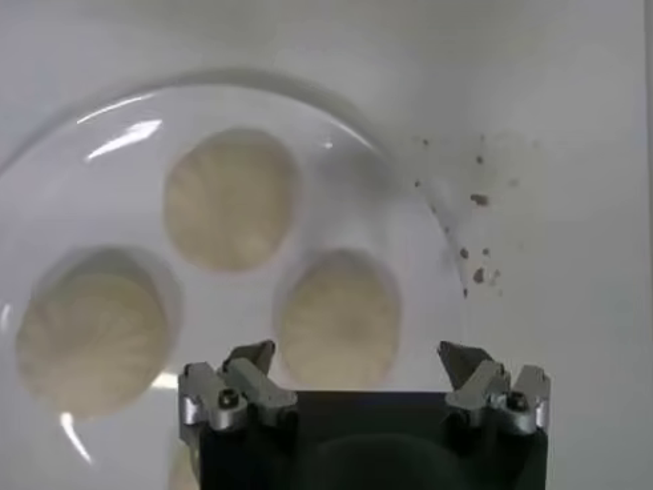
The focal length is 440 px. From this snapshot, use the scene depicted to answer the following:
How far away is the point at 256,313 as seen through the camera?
0.963ft

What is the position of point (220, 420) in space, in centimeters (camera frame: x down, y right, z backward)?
(5.6, -3.4, -14.2)

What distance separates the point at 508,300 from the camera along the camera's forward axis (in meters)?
0.326

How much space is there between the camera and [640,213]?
348 mm

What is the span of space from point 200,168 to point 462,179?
18.5 centimetres

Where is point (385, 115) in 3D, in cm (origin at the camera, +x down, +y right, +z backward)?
(-9.3, 4.2, -31.6)

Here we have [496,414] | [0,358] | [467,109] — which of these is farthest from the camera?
[467,109]

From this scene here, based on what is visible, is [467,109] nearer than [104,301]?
No

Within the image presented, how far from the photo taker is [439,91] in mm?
323

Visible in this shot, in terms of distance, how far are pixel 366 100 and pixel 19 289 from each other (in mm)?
251

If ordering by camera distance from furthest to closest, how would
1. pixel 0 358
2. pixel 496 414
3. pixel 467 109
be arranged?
pixel 467 109 > pixel 0 358 > pixel 496 414

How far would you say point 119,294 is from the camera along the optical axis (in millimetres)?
274

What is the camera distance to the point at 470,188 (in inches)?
12.77

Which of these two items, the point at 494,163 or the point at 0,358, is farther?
the point at 494,163

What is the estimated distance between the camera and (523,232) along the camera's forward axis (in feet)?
1.083

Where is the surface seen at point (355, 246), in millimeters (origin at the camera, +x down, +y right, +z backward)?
(1, 20, -299)

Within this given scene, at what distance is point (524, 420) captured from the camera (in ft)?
0.472

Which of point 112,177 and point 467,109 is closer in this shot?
point 112,177

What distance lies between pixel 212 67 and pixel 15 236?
15.8cm

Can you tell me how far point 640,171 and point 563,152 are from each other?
0.072m

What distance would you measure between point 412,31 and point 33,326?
318 millimetres

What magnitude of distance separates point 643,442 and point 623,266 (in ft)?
0.469

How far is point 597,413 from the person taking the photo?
33.7 cm
